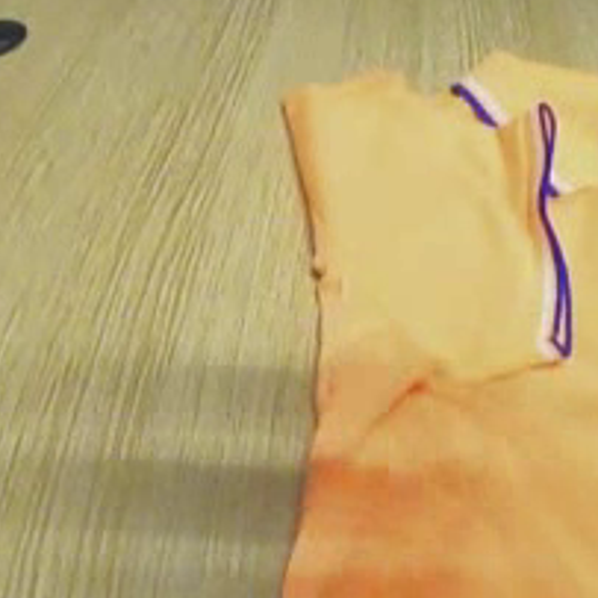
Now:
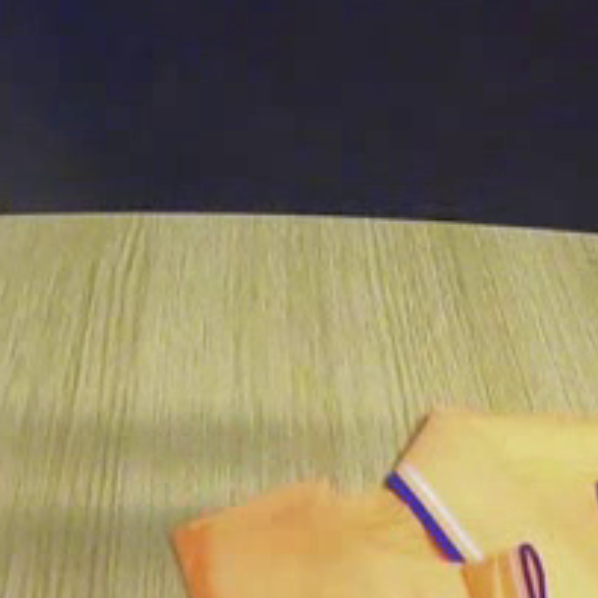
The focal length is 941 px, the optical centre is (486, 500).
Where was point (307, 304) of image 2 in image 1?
[407, 11]
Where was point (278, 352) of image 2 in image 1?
[380, 32]
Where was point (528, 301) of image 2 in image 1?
[581, 27]
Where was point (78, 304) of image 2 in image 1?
out of view
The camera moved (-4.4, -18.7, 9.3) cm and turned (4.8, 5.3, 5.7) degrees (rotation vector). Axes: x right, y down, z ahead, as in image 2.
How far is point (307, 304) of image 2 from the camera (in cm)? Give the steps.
Same point in image 1: (407, 11)
Lens distortion: too large to triangulate
Estimated depth ≈ 44.3 cm
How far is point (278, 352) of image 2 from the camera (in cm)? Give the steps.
Same point in image 1: (380, 32)
Lens distortion: too large to triangulate
Estimated depth ≈ 42.0 cm
